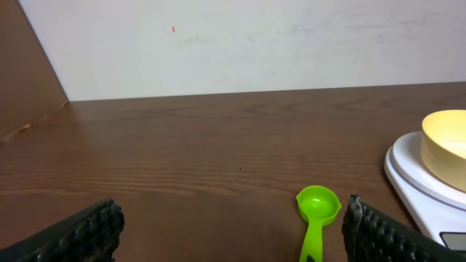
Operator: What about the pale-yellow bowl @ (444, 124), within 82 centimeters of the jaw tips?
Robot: Yes
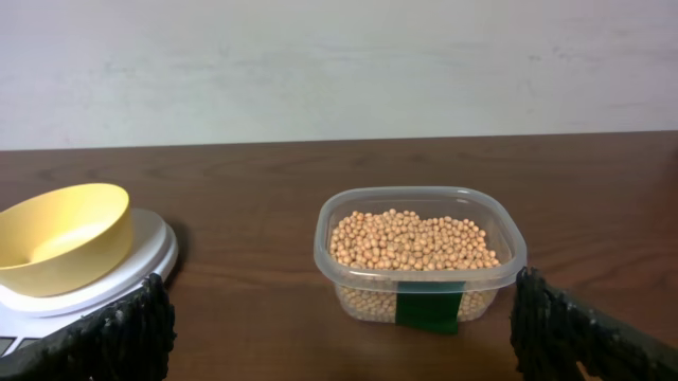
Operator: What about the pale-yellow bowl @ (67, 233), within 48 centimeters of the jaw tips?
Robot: Yes
